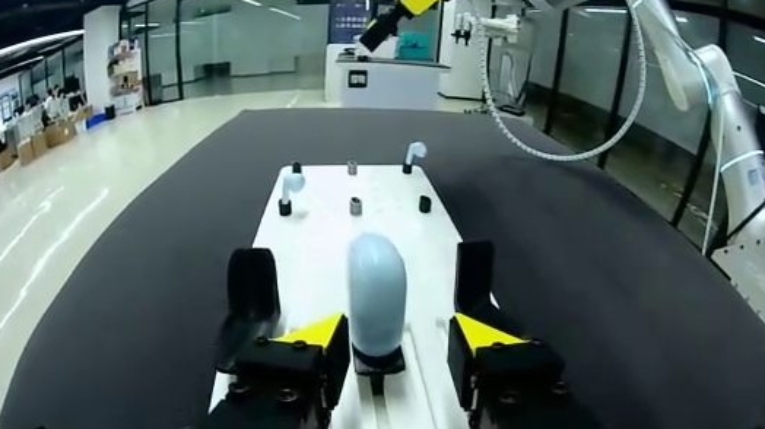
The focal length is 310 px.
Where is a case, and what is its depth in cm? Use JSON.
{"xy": [377, 286], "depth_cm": 10.3}
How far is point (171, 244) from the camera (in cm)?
19.8
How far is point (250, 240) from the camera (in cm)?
21.7
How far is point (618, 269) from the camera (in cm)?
21.8
